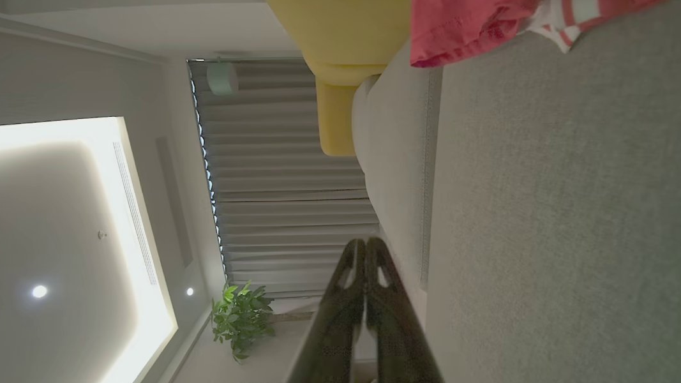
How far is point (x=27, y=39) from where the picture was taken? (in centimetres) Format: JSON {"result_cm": 202.3}
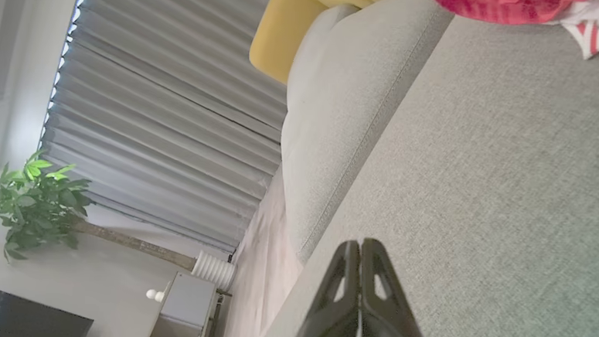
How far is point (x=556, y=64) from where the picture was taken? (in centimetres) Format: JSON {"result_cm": 18.5}
